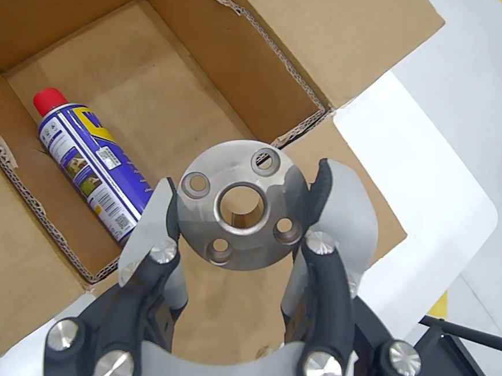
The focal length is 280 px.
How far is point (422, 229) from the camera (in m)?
0.40
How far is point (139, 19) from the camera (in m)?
0.38
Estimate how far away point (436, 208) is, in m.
0.41
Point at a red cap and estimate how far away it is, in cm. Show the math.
Position in the image: (50, 101)
Edge pixels: (35, 107), (60, 93)
Size in pixels = √((60 − 35)² + (107 − 93)²) = 29 px
Actual size ≈ 3.1 cm
Distance = focal length × actual size ÷ size in pixels = 280 × 3.1 ÷ 29 = 29.9 cm
